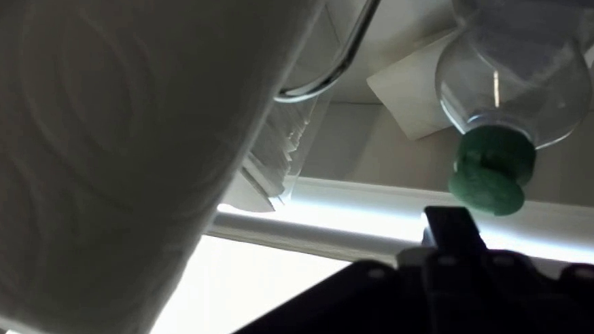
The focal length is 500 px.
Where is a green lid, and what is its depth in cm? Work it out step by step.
Location: (494, 165)
Opposite edges: (481, 209), (505, 127)
Size in pixels = sqrt((505 - 481)^2 + (209 - 127)^2) = 85 px
Real size: about 3.3 cm
Distance = focal length * real size / size in pixels = 500 * 3.3 / 85 = 19.4 cm
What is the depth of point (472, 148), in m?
0.190
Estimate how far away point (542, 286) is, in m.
0.116
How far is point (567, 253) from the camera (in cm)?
49.5
